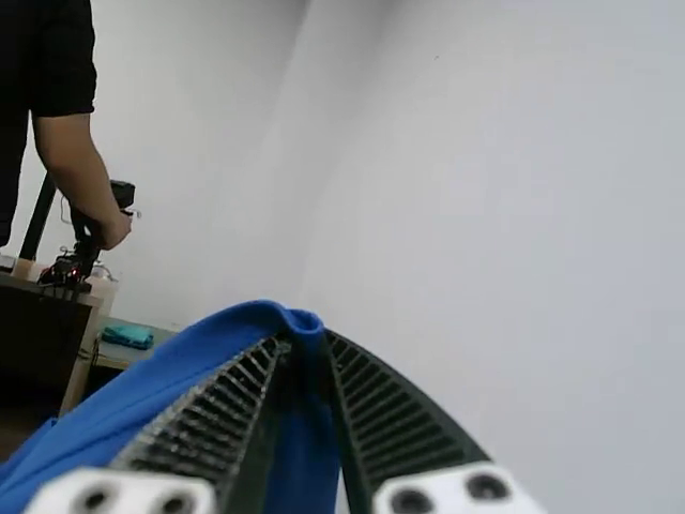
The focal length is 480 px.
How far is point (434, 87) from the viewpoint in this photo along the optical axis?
945 millimetres

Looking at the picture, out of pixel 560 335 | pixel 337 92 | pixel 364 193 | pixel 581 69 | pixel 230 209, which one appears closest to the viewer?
pixel 560 335

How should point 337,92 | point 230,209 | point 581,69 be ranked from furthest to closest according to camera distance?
1. point 230,209
2. point 337,92
3. point 581,69

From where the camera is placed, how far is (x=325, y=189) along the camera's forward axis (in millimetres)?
1226

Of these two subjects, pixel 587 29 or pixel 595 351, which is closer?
pixel 595 351

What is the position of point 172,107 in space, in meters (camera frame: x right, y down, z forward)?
(-0.502, -0.440, 1.499)

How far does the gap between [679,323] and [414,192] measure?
1.671ft

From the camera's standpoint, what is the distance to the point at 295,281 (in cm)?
121.7

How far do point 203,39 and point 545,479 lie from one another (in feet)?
4.904

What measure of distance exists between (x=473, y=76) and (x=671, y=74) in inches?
14.27

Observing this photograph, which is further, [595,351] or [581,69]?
[581,69]

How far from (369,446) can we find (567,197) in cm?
57.7

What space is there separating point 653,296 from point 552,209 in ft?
0.565

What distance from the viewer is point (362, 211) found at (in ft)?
3.376

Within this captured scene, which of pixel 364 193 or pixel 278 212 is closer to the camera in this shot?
pixel 364 193

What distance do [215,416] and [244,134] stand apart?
1.624 meters

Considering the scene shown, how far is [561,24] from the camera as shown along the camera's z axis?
2.305 ft

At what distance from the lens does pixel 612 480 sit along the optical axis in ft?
1.433

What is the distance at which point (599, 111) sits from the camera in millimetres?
590

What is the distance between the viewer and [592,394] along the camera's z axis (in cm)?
48.0

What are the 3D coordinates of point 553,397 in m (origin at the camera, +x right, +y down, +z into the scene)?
(0.230, 0.155, 0.516)

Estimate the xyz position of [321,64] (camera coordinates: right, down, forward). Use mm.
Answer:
(-43, -553, 1450)

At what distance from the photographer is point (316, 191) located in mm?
1271
